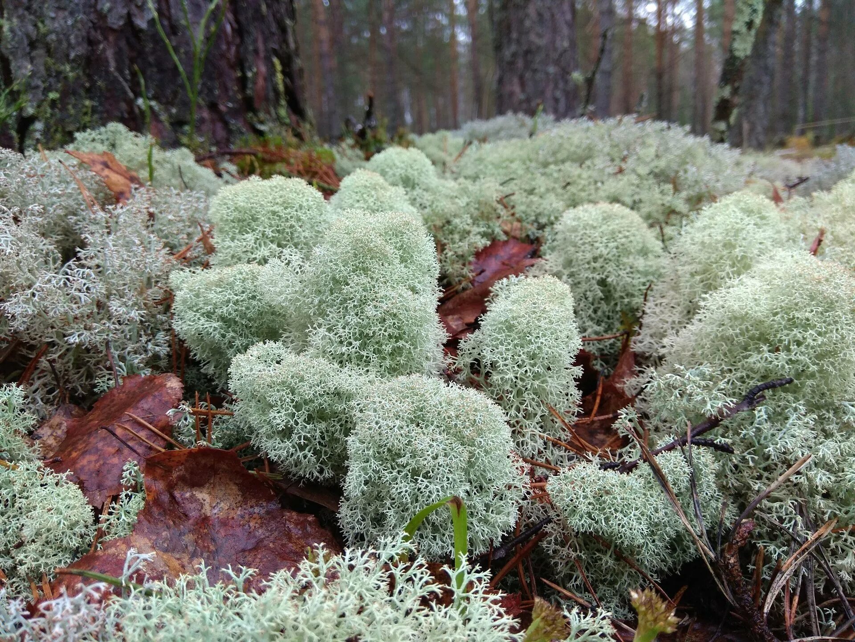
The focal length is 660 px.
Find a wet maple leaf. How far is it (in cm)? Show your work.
Location: (207, 522)
Edges: (55, 581), (315, 517)
Span in pixels = sqrt((315 - 55)^2 + (581 - 517)^2) = 268 px
Real span: about 8.6 cm
Distance = focal length * real span / span in pixels = 660 * 8.6 / 268 = 21.2 cm
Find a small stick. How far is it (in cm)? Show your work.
Location: (156, 431)
Edges: (125, 413), (184, 449)
Span in pixels = sqrt((184 - 125)^2 + (449 - 413)^2) = 69 px
Real span: about 2.5 cm
Distance = focal length * real span / span in pixels = 660 * 2.5 / 69 = 23.9 cm
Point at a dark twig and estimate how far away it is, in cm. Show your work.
Location: (717, 419)
Edges: (620, 471), (791, 376)
Span in pixels = sqrt((791 - 620)^2 + (471 - 376)^2) = 196 px
Real span: about 6.9 cm
Distance = focal length * real span / span in pixels = 660 * 6.9 / 196 = 23.2 cm
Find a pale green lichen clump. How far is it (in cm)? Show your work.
Location: (429, 464)
Edges: (349, 442), (522, 490)
Span in pixels = sqrt((522 - 349)^2 + (490 - 442)^2) = 180 px
Real span: about 5.5 cm
Distance = focal length * real span / span in pixels = 660 * 5.5 / 180 = 20.2 cm
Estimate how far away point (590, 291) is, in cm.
31.9
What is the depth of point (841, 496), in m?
0.228
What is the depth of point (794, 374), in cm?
24.4
